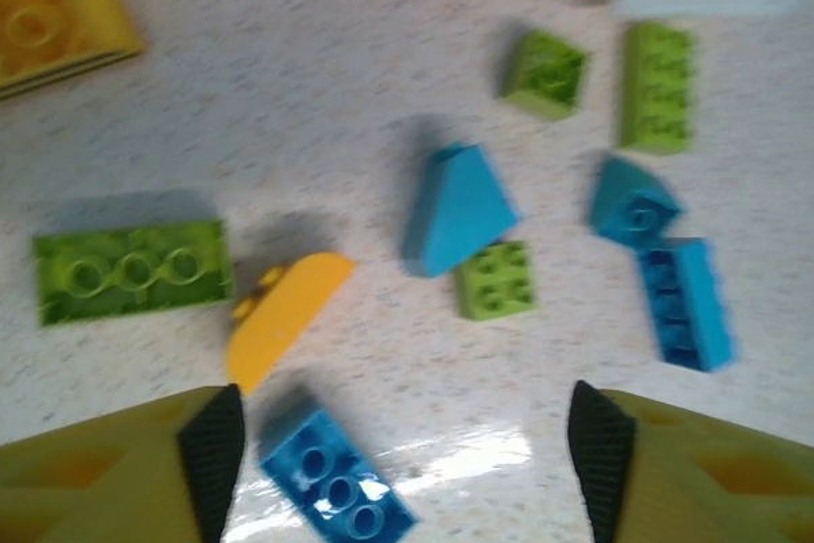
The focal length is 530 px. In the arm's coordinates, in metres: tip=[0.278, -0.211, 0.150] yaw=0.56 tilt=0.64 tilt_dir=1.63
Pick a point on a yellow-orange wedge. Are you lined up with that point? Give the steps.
Yellow-orange wedge: at (285, 318)
Going straight down, the gripper lands at: (310, 333)
Offset right in the image ≈ -0.009 m
Offset up in the image ≈ 0.006 m
Image right, in the arm's axes = (cos(yaw), sin(yaw)) = (cos(0.56), sin(0.56)) = (0.847, 0.531)
Image up, in the arm's axes = (-sin(yaw), cos(yaw)) = (-0.531, 0.847)
Move = offset right * image right + offset up * image up = -0.009 * (0.847, 0.531) + 0.006 * (-0.531, 0.847) = (-0.011, 0.000) m
Goal = tip + move = (0.278, -0.211) + (-0.011, 0.000) = (0.267, -0.211) m
Distance to move = sqrt((-0.011)^2 + 0.000^2) = 0.011 m
Lined up (within 0.02 m)? 0.011 < 0.02, so yes
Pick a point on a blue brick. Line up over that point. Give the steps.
Blue brick: at (336, 494)
Going straight down, the gripper lands at: (310, 333)
Offset right in the image ≈ 0.013 m
Offset up in the image ≈ -0.065 m
Image right, in the arm's axes = (cos(yaw), sin(yaw)) = (cos(0.56), sin(0.56)) = (0.847, 0.531)
Image up, in the arm's axes = (-sin(yaw), cos(yaw)) = (-0.531, 0.847)
Move = offset right * image right + offset up * image up = 0.013 * (0.847, 0.531) + (-0.065) * (-0.531, 0.847) = (0.046, -0.048) m
Goal = tip + move = (0.278, -0.211) + (0.046, -0.048) = (0.324, -0.259) m
Distance to move = sqrt(0.046^2 + (-0.048)^2) = 0.066 m
Lined up before the move (within 0.02 m)? 0.066 >= 0.02, so no
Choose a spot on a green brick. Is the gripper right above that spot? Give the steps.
Green brick: at (132, 272)
Going straight down, the gripper lands at: (310, 333)
Offset right in the image ≈ -0.063 m
Offset up in the image ≈ 0.023 m
Image right, in the arm's axes = (cos(yaw), sin(yaw)) = (cos(0.56), sin(0.56)) = (0.847, 0.531)
Image up, in the arm's axes = (-sin(yaw), cos(yaw)) = (-0.531, 0.847)
Move = offset right * image right + offset up * image up = -0.063 * (0.847, 0.531) + 0.023 * (-0.531, 0.847) = (-0.066, -0.014) m
Goal = tip + move = (0.278, -0.211) + (-0.066, -0.014) = (0.212, -0.225) m
Distance to move = sqrt((-0.066)^2 + (-0.014)^2) = 0.067 m
Lined up (within 0.02 m)? 0.067 >= 0.02, so no
